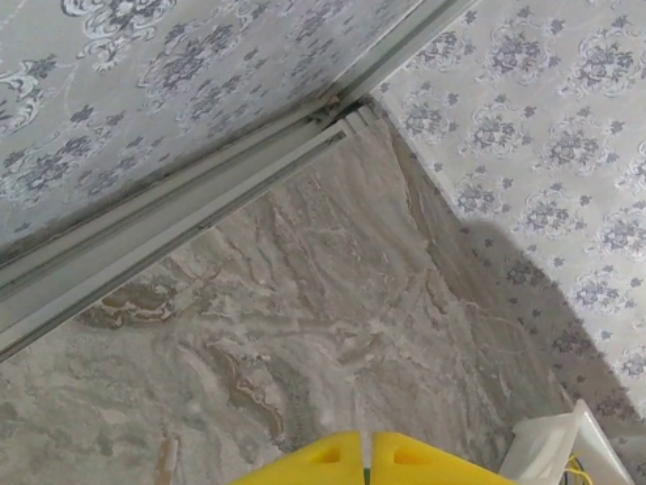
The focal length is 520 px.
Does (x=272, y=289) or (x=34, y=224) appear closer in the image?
(x=34, y=224)

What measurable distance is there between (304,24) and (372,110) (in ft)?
0.996

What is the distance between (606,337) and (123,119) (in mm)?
604

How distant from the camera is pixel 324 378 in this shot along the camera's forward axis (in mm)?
431

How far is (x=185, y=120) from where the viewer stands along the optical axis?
13.68 inches

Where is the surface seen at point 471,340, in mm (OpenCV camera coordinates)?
(170, 112, 574)

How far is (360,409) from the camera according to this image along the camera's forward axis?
44.1 cm

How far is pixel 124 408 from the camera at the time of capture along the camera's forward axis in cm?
32.9

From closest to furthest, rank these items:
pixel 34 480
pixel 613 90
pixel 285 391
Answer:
pixel 34 480 → pixel 285 391 → pixel 613 90

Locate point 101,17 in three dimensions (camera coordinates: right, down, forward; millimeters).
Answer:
(-72, -73, 173)

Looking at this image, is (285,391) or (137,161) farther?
(285,391)

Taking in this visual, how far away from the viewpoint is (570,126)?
527 millimetres

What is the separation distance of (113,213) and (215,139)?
12.6 cm

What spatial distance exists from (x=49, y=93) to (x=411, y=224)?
0.440 m

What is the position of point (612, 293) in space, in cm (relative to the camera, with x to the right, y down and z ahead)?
(34.5, 6.0, 58.6)

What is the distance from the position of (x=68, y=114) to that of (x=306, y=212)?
285mm

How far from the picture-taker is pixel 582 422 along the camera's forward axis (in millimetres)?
513

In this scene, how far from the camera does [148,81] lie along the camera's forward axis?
0.244 metres

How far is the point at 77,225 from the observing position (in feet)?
1.211

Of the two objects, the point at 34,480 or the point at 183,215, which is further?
the point at 183,215

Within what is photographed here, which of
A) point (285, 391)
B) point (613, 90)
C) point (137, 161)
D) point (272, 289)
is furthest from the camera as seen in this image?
point (613, 90)

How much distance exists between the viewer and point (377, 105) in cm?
63.3

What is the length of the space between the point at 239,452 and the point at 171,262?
14.7 centimetres
